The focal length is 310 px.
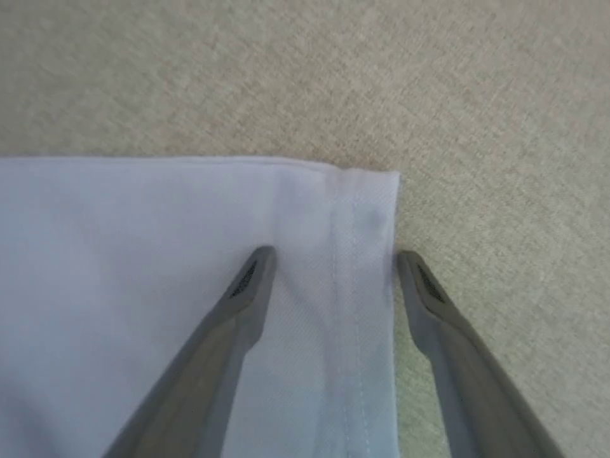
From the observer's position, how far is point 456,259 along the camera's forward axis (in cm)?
10.6

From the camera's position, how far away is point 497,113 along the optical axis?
0.339 ft

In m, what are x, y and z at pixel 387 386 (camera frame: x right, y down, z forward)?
(0.027, 0.052, 0.102)

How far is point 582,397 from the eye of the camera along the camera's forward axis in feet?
0.355

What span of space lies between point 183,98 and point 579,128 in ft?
0.456

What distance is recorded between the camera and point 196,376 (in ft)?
0.211

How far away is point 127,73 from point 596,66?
167 mm

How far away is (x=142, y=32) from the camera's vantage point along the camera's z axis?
104 millimetres

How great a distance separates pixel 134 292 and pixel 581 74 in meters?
0.170

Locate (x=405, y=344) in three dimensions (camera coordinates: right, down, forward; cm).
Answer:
(3.4, 3.8, 10.2)

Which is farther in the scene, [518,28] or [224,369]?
[518,28]

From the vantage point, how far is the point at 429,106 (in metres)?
0.102

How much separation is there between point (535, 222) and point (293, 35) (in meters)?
0.106

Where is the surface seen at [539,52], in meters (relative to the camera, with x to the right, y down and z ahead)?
(0.083, -0.062, 0.103)

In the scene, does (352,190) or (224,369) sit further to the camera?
(352,190)

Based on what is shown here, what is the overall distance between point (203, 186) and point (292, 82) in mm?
45

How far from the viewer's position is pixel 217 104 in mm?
105

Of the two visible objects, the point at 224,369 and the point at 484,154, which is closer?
the point at 224,369

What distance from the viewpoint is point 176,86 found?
10.5 cm

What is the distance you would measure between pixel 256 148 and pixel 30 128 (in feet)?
0.243

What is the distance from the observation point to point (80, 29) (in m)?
0.103
